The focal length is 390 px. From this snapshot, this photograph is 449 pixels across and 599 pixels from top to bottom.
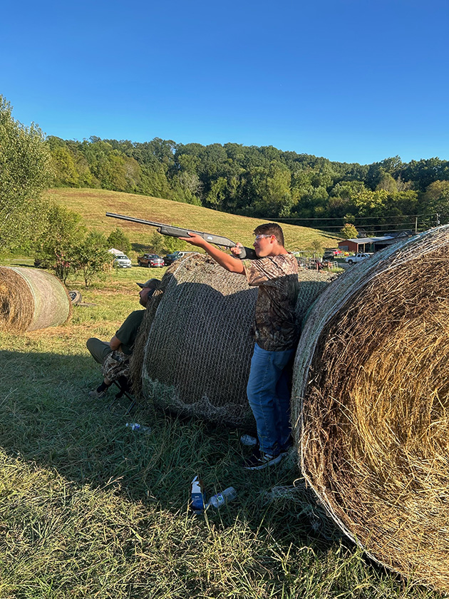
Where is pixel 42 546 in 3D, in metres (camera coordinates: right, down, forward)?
(-1.24, 1.69, 2.69)

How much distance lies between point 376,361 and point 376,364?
0.02 metres

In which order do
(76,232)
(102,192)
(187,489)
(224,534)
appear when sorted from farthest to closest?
(102,192)
(76,232)
(187,489)
(224,534)

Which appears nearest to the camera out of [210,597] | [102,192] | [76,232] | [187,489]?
[210,597]

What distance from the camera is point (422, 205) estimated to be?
73250 millimetres

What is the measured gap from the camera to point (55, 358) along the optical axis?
7.18 metres

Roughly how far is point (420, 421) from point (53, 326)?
9.58 m

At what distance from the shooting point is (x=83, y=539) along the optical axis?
2.81 meters

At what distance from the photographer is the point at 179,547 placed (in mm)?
2756

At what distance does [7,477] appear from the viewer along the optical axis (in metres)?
3.44

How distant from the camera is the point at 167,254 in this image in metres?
42.8

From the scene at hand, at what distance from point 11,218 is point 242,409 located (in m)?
15.3

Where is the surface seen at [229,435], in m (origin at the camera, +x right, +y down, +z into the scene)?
(0.05, 1.46, 4.23)

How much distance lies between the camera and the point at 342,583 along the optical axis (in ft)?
8.09

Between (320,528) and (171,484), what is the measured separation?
1.28 meters

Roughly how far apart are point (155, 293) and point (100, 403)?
64.8 inches

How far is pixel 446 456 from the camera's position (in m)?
2.72

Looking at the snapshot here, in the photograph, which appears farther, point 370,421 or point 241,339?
point 241,339

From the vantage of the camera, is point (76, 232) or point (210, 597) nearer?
point (210, 597)

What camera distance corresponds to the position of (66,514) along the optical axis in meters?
3.04

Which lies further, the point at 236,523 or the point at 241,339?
the point at 241,339

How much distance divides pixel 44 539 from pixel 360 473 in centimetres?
222

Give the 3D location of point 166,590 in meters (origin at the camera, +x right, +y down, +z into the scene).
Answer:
(-0.36, 1.80, 2.44)
